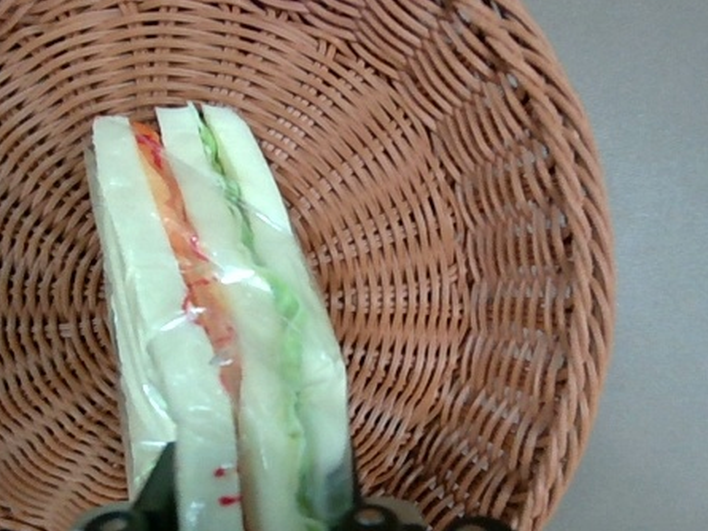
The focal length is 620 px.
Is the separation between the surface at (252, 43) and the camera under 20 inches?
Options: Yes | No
Yes

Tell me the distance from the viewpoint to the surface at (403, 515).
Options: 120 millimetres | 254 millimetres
120 millimetres

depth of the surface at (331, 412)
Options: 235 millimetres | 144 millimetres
144 millimetres

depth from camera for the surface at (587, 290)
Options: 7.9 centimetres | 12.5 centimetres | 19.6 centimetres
19.6 centimetres

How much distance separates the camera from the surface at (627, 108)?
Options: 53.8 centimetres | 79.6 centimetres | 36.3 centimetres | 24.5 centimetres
24.5 centimetres

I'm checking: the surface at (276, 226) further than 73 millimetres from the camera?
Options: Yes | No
Yes

